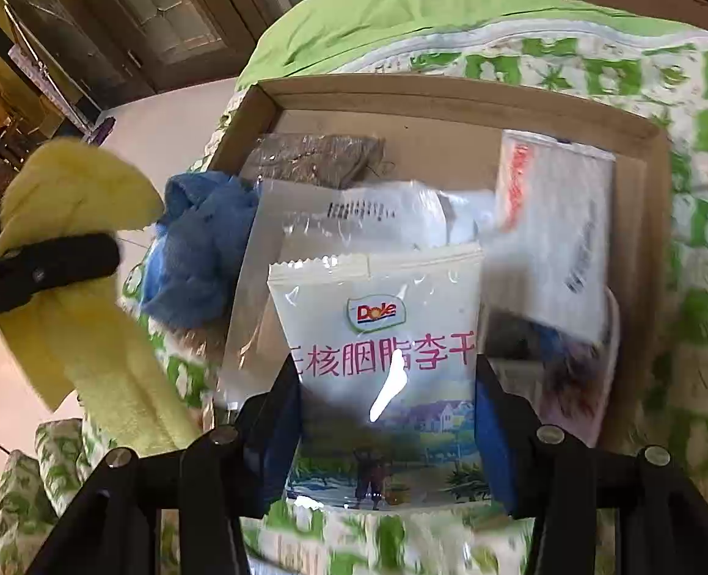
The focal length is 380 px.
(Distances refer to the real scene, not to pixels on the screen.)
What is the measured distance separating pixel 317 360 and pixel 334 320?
13 millimetres

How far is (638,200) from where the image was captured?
0.17 metres

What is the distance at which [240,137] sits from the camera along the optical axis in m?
0.26

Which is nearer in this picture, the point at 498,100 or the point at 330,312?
the point at 330,312

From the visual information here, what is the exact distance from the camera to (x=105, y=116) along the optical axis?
1.53m

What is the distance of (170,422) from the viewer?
13.3 centimetres

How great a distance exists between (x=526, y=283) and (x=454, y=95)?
129mm

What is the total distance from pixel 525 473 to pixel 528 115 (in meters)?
0.20

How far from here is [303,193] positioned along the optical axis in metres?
0.21

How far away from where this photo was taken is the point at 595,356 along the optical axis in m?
0.14

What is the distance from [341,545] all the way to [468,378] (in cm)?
15.2

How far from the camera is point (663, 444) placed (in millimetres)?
122

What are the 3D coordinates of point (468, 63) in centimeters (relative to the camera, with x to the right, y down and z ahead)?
(7.4, -15.1, 21.5)

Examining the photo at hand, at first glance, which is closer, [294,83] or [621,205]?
[621,205]

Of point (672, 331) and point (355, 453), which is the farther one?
point (672, 331)

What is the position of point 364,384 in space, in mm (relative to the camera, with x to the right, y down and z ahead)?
(3, 27, 104)

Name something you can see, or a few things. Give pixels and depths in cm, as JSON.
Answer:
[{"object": "Dole pouch", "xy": [382, 335], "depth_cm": 10.2}, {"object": "box", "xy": [452, 94], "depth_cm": 19.9}]

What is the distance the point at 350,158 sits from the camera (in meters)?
0.23
